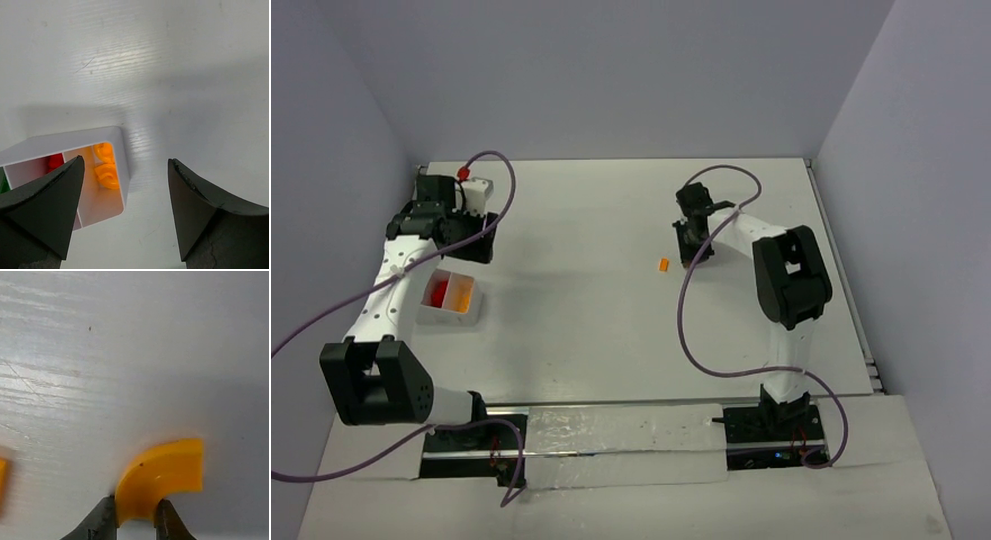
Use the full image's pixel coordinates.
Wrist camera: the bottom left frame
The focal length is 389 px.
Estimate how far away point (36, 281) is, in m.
0.111
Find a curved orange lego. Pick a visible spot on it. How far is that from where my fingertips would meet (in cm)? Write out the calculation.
Where the fingertips would meet: at (136, 508), depth ≈ 14.9 cm
Curved orange lego: at (167, 477), depth ≈ 13.5 cm
Forward = object depth - fingertip depth = 13.5 - 14.9 = -1.4 cm
Right of the fingertips ≈ 1.1 cm
Down from the fingertips ≈ -1.2 cm
Total distance = √(forward² + right² + down²) = √((-1.4)² + 1.1² + (-1.2)²) = 2.1 cm
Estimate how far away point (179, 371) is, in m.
0.123
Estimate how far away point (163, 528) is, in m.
0.110
